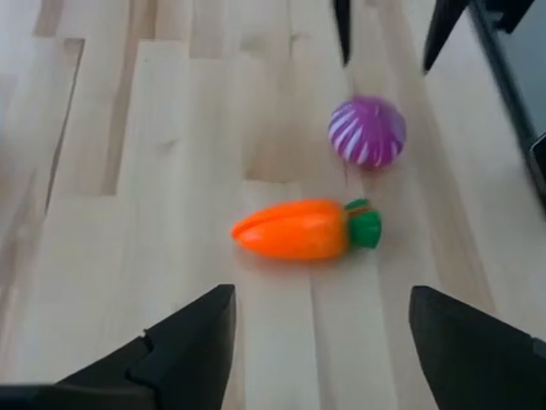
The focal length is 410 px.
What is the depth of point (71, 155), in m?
0.29
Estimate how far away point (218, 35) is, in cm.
35.9
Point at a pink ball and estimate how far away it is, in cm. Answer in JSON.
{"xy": [366, 125], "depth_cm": 27.9}
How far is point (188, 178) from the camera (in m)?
0.29
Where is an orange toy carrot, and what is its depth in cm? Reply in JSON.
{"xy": [307, 228], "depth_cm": 24.6}
